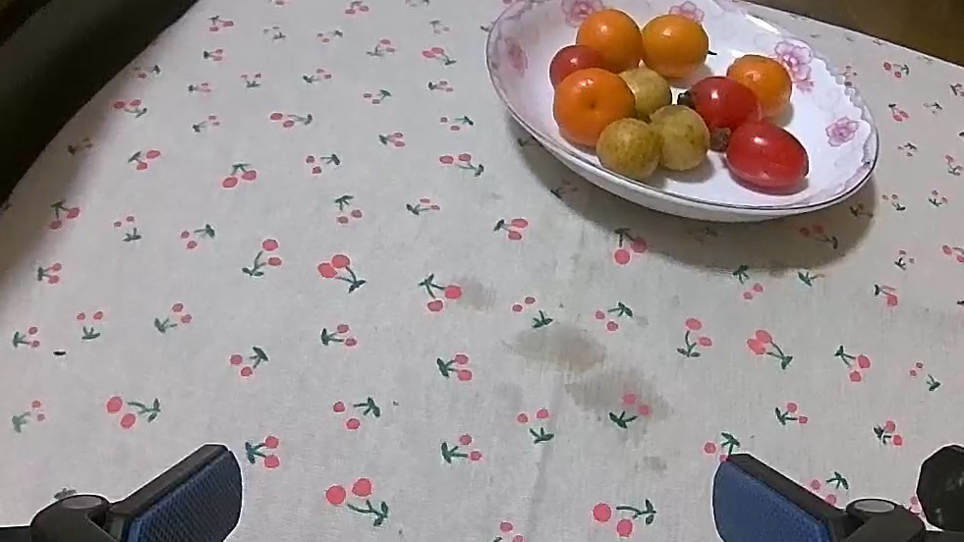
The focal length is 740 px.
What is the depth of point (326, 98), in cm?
32.8
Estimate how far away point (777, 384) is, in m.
0.247
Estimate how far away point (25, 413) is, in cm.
20.9
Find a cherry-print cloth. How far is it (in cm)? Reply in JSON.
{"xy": [476, 381], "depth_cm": 23.9}
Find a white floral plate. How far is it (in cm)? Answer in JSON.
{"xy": [830, 119], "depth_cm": 32.3}
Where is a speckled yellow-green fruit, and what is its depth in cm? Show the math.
Position in the image: (629, 145)
Edge pixels: (598, 137), (661, 158)
Apparent span = √((661 - 598)² + (158 - 137)²) = 66 px
Real span ≈ 2.6 cm
Distance from the camera = focal length · real span / apparent span = 740 · 2.6 / 66 = 29.2 cm
